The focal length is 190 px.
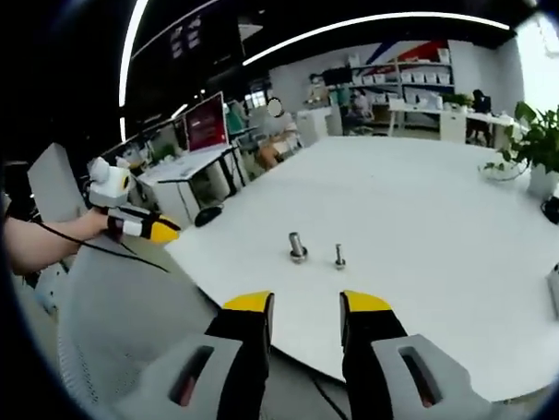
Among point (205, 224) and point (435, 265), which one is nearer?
point (435, 265)

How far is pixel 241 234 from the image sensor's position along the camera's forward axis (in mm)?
537

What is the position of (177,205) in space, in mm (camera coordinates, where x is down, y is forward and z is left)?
(-54, 2262, 1312)

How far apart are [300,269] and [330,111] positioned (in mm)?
4109

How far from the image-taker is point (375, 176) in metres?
0.612

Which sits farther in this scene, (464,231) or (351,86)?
(351,86)

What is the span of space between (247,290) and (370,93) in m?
5.687

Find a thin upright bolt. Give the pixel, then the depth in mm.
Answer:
(338, 256), 332 mm

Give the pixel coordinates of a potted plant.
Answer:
(541, 150)

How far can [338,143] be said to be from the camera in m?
1.064

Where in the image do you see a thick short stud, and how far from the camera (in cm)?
(297, 248), 37.5 cm

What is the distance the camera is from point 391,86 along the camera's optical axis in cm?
372.4

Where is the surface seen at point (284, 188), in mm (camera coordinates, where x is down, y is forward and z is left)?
(-78, 712, -19)

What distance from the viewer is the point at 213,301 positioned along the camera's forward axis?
1.194 feet

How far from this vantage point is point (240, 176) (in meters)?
2.643

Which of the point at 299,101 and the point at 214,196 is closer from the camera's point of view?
the point at 214,196

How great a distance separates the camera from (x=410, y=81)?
3.285 metres

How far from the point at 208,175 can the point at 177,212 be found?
0.693 metres

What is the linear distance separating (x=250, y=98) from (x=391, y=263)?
5.730m

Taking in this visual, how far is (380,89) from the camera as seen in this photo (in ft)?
13.017
